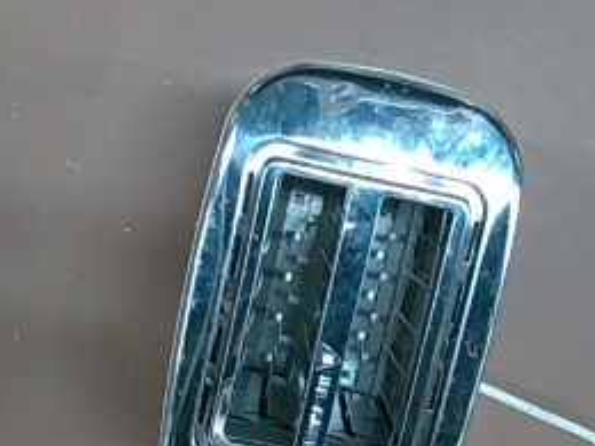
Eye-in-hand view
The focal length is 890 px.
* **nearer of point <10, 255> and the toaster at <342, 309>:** The toaster at <342, 309>.
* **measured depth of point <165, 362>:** 61.8 cm.
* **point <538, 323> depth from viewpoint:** 61.6 cm.
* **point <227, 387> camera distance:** 43.9 cm.
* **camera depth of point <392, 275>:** 54.1 cm.
